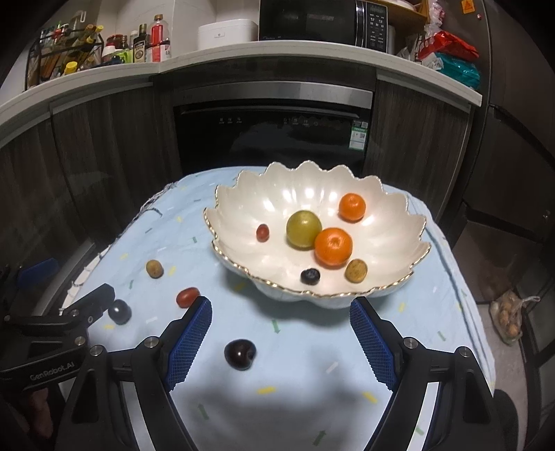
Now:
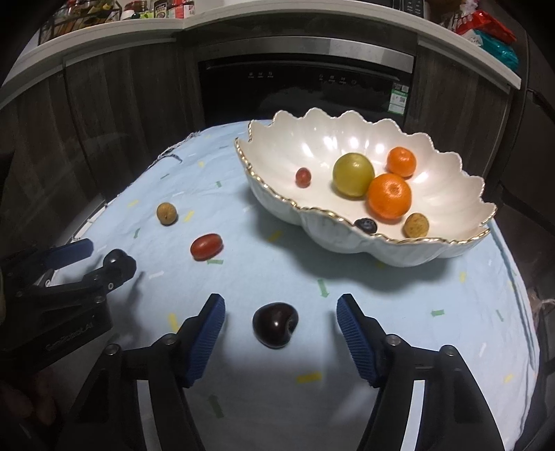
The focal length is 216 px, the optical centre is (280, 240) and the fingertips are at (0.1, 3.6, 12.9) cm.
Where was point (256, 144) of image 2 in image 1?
[222, 206]
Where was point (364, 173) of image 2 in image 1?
[312, 228]
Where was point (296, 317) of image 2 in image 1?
[254, 349]
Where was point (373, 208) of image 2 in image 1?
[319, 258]
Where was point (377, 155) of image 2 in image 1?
[330, 202]
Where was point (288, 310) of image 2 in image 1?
[248, 344]
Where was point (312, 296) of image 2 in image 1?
[268, 332]
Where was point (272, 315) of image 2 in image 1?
[236, 348]
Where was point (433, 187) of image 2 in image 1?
[379, 228]
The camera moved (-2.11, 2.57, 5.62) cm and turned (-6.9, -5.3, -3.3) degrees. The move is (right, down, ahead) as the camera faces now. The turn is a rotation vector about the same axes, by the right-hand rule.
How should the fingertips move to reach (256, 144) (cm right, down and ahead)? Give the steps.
Same point in image 1: (222, 206)
Lens distortion: too large to triangulate
Depth by eye ≈ 21.4 cm
Right of the camera ≈ -2.5 cm
Down from the camera ≈ -10.3 cm
From the fingertips = (right, down, depth) − fingertips = (-2.5, -10.3, 21.4) − (0.1, 3.6, 12.9) = (-2.6, -13.9, 8.5) cm
Between the fingers? no
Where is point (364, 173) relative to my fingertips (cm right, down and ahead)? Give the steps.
Same point in image 1: (312, 228)
Lens distortion: too large to triangulate
Depth by eye ≈ 19.7 cm
Right of the camera ≈ 8.4 cm
Down from the camera ≈ -6.7 cm
From the fingertips = (right, down, depth) − fingertips = (8.4, -6.7, 19.7) − (0.1, 3.6, 12.9) = (8.3, -10.3, 6.8) cm
Between the fingers? no
